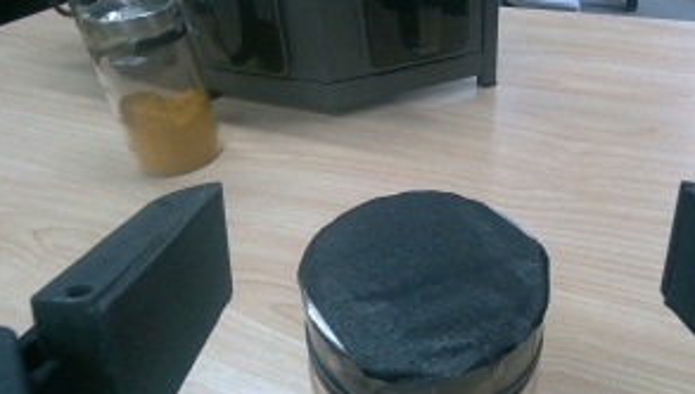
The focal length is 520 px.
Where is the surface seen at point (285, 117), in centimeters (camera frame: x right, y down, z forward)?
(-5.4, -7.2, 47.1)

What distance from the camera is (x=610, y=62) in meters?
0.499

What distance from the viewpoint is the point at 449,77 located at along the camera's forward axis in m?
0.458

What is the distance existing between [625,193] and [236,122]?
1.073 ft

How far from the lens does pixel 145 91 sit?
0.376 meters

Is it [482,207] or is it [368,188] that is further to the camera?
[368,188]

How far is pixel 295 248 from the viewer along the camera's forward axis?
329mm

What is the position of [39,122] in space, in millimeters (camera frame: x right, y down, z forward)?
(-288, -72, 515)

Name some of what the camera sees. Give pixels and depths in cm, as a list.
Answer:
- black-lidded jar (425, 323): 11.8 cm

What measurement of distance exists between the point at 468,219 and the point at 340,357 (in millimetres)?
54

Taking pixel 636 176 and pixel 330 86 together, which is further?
pixel 330 86

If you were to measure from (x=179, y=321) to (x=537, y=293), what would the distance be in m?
0.081

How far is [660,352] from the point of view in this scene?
0.236 meters

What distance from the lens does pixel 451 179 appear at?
368mm

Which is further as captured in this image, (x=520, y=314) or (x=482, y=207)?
(x=482, y=207)

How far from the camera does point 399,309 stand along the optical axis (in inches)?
4.78

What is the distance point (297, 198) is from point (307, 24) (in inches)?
5.58

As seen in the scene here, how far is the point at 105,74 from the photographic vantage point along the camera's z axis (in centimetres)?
37.6
